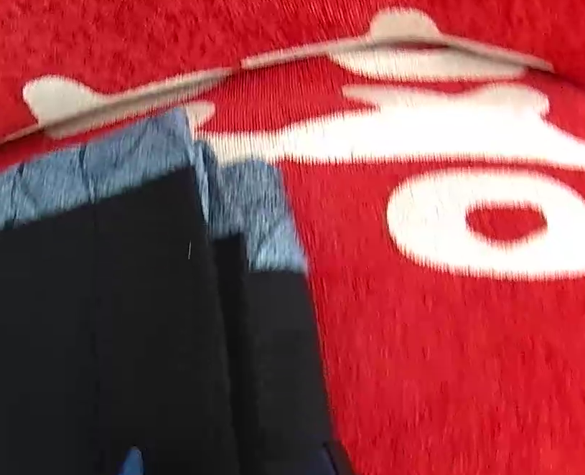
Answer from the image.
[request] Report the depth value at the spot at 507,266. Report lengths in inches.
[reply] It's 7.5 in away.
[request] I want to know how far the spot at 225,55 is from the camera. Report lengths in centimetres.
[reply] Looks like 23.0 cm.
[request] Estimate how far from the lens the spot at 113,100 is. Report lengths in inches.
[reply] It's roughly 9.5 in from the lens.
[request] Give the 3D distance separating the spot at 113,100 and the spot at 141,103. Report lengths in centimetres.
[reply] Close to 2.3 cm.
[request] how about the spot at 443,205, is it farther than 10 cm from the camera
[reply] Yep.
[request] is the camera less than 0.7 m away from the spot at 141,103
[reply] Yep.
